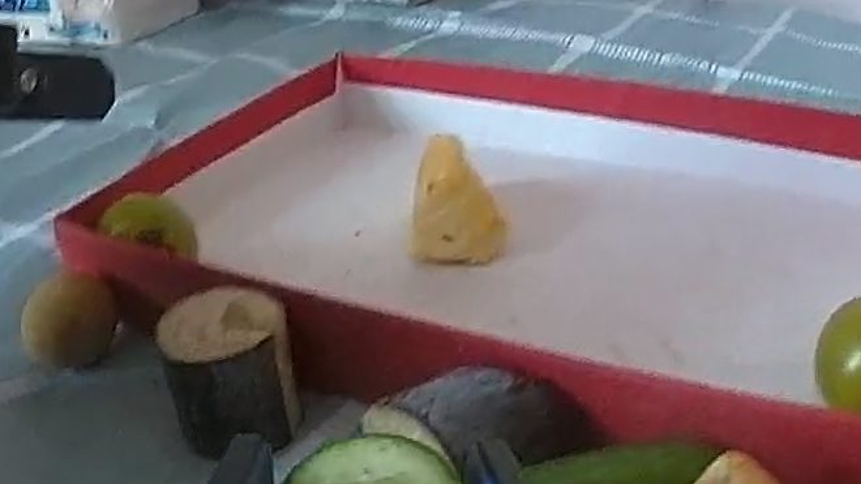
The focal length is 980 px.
[request] The yellow chunk at pixel 458,227 — how wide is it in reality?
Options: 4.5 centimetres | 2.7 centimetres
[reply] 2.7 centimetres
[request] What is the real-world size of the yellow chunk at pixel 458,227 at its longest?
Options: 2.0 centimetres | 4.0 centimetres
[reply] 4.0 centimetres
[request] Say how far the yellow chunk at pixel 458,227 is from the red box at pixel 690,239.
Options: 18.3 centimetres | 8.7 centimetres | 38.3 centimetres | 80.1 centimetres
[reply] 8.7 centimetres
[request] How far is the red box at pixel 690,239 from where the picture was taken?
Options: 7.4 centimetres | 15.8 centimetres | 33.6 centimetres
[reply] 33.6 centimetres
